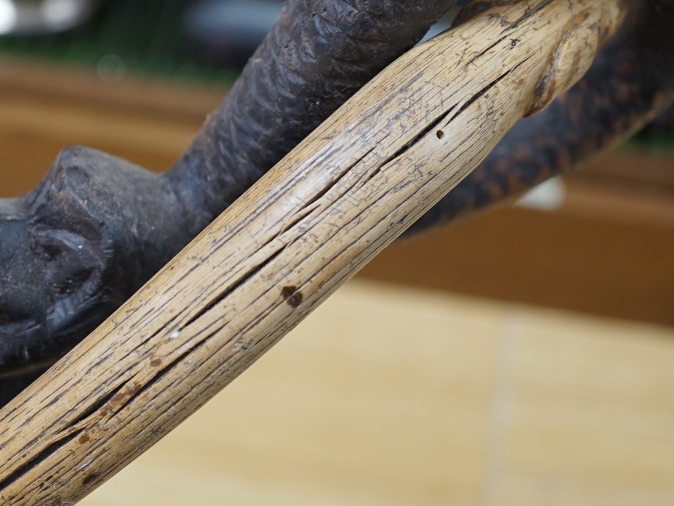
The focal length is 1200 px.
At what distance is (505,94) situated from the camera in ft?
1.12

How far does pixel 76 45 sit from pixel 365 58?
588 mm

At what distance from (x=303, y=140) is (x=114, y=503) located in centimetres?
51

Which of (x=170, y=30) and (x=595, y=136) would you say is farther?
(x=170, y=30)

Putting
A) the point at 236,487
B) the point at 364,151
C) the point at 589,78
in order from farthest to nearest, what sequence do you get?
the point at 236,487
the point at 589,78
the point at 364,151

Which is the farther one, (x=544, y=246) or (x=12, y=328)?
(x=544, y=246)

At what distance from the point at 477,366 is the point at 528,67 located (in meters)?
0.56

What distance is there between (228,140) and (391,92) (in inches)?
2.4

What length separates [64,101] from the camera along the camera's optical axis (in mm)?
858

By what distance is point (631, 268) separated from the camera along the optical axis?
0.88m

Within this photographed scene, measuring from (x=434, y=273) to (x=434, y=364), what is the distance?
7cm

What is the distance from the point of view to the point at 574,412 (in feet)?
2.86

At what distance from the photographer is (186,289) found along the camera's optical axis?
330 millimetres

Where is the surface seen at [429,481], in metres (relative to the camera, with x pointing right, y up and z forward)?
(0.06, -0.15, 0.83)

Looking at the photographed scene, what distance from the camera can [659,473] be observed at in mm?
843

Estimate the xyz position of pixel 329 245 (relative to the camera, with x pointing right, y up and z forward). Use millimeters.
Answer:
(-2, 2, 326)

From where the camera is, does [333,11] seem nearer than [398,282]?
Yes

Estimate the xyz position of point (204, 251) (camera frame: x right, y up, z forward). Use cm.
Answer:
(-4, 0, 33)

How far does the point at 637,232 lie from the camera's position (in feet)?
2.80

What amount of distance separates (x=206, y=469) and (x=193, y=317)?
0.51 m

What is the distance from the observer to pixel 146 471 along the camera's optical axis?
0.81m

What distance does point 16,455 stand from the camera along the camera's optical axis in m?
0.34

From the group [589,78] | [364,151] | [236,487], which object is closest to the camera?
[364,151]
